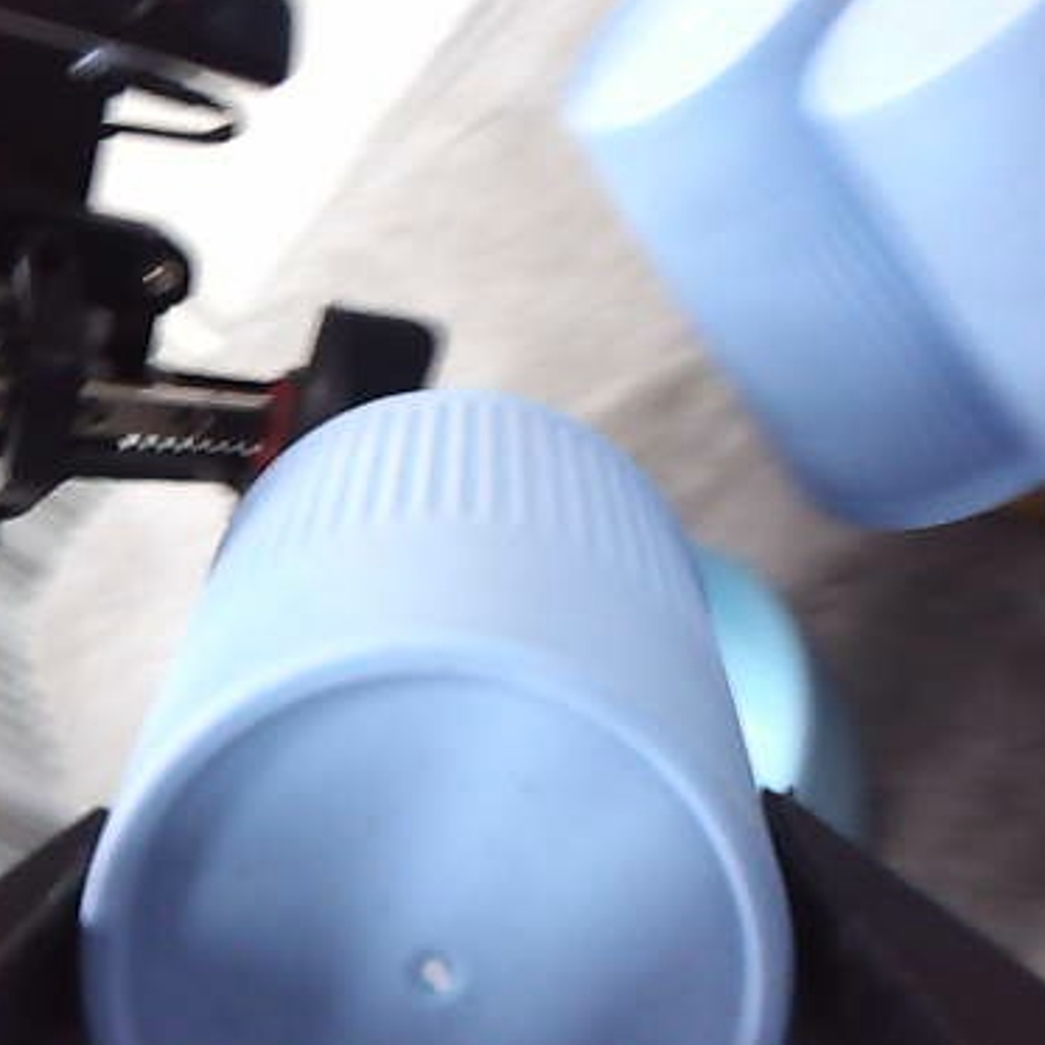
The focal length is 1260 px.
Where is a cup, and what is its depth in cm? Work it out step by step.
Location: (441, 939)
Edges: (119, 805), (755, 805)
Span in the image = 755 − 119 = 636 px
Actual span ≈ 5.0 cm
Depth = focal length × actual span / span in the image = 1260 × 5.0 / 636 = 9.9 cm
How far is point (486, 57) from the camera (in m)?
0.747
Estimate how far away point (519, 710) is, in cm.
9.9
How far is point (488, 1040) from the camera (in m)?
0.104
